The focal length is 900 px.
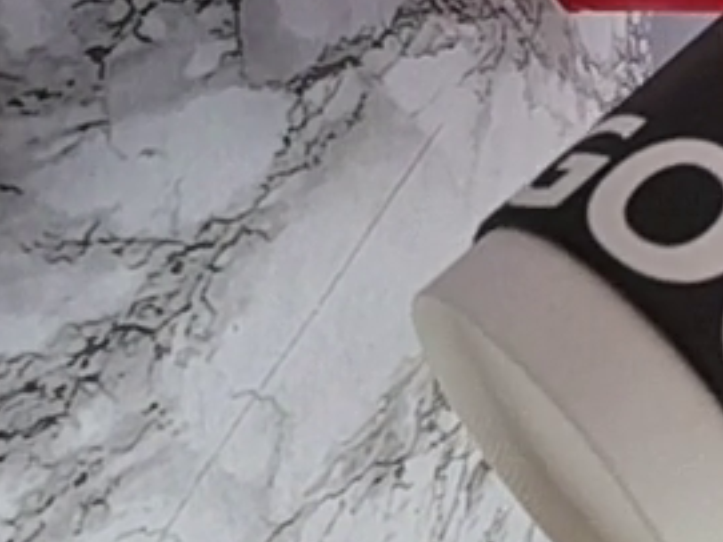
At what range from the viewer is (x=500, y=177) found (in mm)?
322

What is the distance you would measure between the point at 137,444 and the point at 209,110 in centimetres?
6.7

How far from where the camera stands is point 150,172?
0.16 meters

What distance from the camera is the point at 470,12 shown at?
28.5cm

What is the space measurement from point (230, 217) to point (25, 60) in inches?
2.45

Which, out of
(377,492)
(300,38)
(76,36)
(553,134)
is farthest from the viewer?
(553,134)

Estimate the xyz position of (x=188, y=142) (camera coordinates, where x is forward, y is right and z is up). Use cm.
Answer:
(17.2, -3.4, 2.5)

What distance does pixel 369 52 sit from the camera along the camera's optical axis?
0.23 m

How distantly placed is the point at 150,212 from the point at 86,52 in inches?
1.31

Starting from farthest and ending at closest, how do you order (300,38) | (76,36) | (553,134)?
(553,134)
(300,38)
(76,36)

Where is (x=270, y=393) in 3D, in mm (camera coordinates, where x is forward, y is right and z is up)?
(204, -21, -28)

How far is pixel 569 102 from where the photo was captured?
1.287 feet

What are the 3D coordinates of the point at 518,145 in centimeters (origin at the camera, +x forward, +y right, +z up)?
(33.7, 6.0, 4.8)

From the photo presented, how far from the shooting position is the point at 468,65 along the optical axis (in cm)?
28.9

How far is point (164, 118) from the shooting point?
0.542ft

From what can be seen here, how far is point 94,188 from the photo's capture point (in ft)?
0.50

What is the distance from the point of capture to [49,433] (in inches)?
5.77

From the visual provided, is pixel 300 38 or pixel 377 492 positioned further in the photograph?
pixel 377 492

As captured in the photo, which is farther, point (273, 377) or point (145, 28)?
point (273, 377)

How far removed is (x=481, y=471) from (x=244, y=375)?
160 mm

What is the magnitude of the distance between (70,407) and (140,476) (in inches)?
0.95

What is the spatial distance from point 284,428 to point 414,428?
0.07 metres
